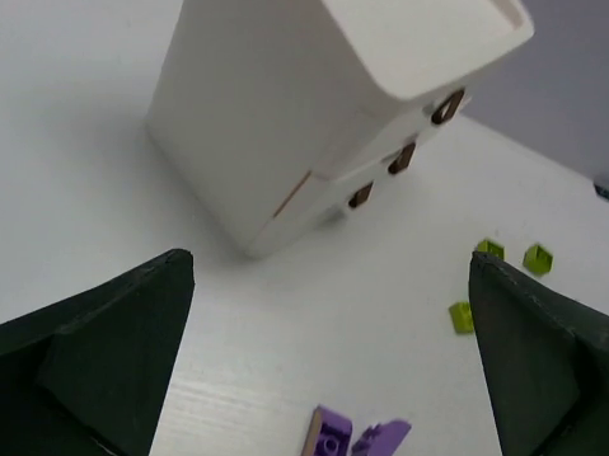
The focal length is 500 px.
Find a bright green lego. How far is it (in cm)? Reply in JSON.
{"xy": [538, 261], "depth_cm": 69.5}
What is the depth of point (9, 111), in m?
0.448
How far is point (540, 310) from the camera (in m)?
0.095
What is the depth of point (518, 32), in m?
0.459
